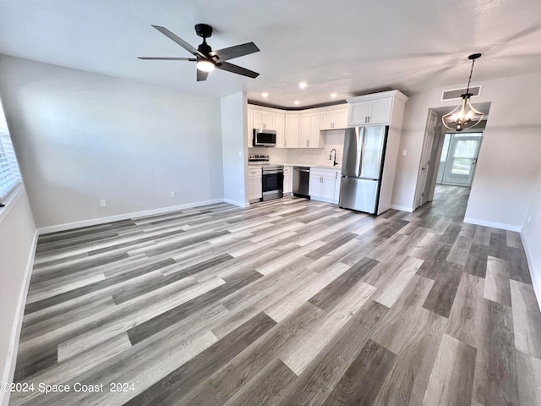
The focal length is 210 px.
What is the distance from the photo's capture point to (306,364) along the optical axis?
138cm

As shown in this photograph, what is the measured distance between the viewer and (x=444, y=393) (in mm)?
1226

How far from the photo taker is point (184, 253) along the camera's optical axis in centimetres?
282

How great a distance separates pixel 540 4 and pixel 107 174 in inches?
224

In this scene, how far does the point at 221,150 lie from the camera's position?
5.32 m

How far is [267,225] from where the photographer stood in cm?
389

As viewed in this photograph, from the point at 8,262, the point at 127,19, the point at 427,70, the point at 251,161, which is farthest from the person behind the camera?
the point at 251,161

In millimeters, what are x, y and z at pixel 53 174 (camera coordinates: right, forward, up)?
(-3459, 3359, 452)

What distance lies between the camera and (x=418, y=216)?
4.47 metres

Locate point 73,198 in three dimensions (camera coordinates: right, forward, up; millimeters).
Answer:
(-3350, 3574, 79)

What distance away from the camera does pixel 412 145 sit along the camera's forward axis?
4.64 metres

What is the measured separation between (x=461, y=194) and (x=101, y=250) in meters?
9.32

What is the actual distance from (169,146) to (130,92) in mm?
1113

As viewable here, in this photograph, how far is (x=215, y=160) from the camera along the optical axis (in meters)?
5.26

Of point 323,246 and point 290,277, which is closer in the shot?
point 290,277

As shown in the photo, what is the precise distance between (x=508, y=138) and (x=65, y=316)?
253 inches

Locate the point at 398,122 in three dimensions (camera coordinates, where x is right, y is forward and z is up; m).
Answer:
(2.72, 4.48, 1.72)

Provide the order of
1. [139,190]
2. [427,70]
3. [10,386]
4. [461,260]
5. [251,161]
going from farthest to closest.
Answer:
[251,161]
[139,190]
[427,70]
[461,260]
[10,386]

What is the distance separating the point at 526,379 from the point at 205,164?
210 inches

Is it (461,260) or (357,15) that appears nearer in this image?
(357,15)

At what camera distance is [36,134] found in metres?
3.17

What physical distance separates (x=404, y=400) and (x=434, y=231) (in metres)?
3.31

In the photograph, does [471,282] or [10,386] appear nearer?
[10,386]
